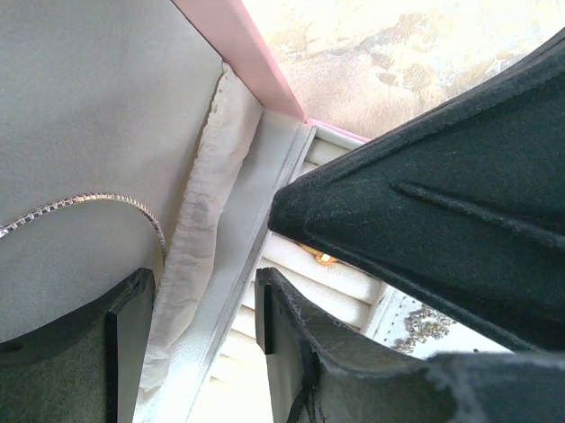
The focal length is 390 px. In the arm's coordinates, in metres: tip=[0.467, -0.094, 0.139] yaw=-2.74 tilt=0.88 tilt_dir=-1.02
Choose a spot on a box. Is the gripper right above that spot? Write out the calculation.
Box: pixel (248, 243)
Spot straight below the gripper: (216, 272)
Gap right in the picture ≈ 0.010 m
Gap up in the picture ≈ 0.011 m
Picture right, in the arm's axes = (cos(yaw), sin(yaw)) = (cos(-2.74), sin(-2.74)) = (-0.920, -0.391)
Picture up, in the arm's axes = (-sin(yaw), cos(yaw)) = (0.391, -0.920)
Move = gap right · picture right + gap up · picture up = 0.010 · (-0.920, -0.391) + 0.011 · (0.391, -0.920) = (-0.005, -0.014) m
New position = tip + move = (0.467, -0.094) + (-0.005, -0.014) = (0.462, -0.108) m
Distance to move = √((-0.005)² + (-0.014)²) = 0.015 m
Lined up (within 0.02 m)? 0.015 < 0.02, so yes
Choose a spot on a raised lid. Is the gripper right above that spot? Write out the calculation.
Raised lid: pixel (22, 82)
Spot straight below the gripper: (216, 272)
Gap right in the picture ≈ -0.020 m
Gap up in the picture ≈ 0.047 m
Picture right, in the arm's axes = (cos(yaw), sin(yaw)) = (cos(-2.74), sin(-2.74)) = (-0.920, -0.391)
Picture up, in the arm's axes = (-sin(yaw), cos(yaw)) = (0.391, -0.920)
Move = gap right · picture right + gap up · picture up = -0.020 · (-0.920, -0.391) + 0.047 · (0.391, -0.920) = (0.037, -0.035) m
New position = tip + move = (0.467, -0.094) + (0.037, -0.035) = (0.504, -0.129) m
Distance to move = √(0.037² + (-0.035)²) = 0.051 m
Lined up (within 0.02 m)? 0.051 ≥ 0.02, so no
